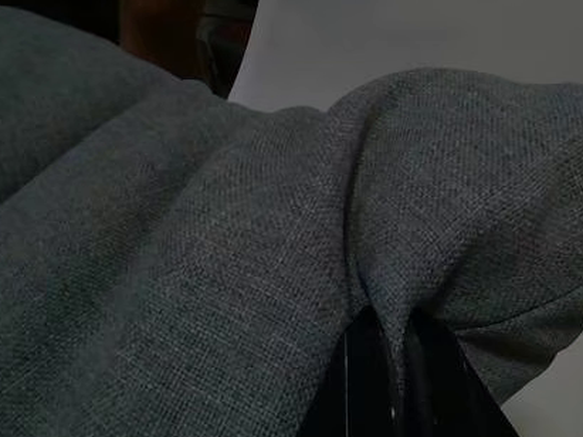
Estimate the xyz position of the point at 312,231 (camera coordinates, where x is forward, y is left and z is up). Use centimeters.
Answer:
(10.7, -0.4, -0.2)

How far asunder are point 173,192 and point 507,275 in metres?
0.075

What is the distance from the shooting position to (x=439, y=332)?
0.092 meters

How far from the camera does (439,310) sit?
106mm

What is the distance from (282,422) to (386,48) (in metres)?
0.412

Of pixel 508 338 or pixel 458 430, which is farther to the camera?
pixel 508 338

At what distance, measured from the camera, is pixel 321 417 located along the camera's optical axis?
79mm

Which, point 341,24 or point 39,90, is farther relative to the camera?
point 341,24

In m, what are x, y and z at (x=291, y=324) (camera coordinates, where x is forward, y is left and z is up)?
(0.097, 0.000, -0.018)

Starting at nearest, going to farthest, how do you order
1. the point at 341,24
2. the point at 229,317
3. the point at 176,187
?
the point at 229,317 < the point at 176,187 < the point at 341,24

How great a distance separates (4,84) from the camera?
0.161 meters

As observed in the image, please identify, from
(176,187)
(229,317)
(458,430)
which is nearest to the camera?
(458,430)

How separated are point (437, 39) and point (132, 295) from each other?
15.39 inches

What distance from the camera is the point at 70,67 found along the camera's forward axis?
0.170 meters

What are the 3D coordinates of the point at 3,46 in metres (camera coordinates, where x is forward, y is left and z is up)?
(0.172, 0.080, 0.048)

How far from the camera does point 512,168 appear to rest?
10.4 centimetres

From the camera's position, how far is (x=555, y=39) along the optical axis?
1.311 feet

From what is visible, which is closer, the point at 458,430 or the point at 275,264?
the point at 458,430

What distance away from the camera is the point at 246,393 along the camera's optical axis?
0.090 m

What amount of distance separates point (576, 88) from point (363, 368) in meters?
0.077

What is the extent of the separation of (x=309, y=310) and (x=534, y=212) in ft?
0.143

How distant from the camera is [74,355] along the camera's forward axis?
111 millimetres

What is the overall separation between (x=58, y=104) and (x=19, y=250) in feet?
0.171
